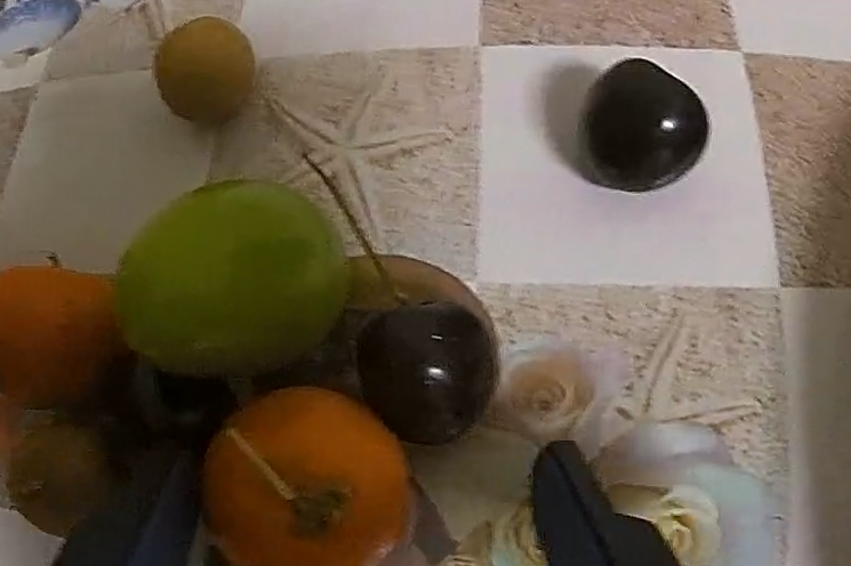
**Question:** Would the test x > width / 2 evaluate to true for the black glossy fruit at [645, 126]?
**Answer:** yes

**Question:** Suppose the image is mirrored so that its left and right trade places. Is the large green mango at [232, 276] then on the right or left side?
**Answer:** right

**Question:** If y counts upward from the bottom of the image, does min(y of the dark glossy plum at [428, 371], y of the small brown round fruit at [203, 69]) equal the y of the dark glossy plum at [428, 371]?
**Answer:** yes

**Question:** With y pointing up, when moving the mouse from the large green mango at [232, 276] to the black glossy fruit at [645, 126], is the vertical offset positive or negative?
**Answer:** positive

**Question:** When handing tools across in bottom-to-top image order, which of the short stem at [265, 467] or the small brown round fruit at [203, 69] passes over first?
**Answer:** the short stem

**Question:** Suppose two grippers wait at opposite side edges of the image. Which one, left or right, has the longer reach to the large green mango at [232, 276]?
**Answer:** right

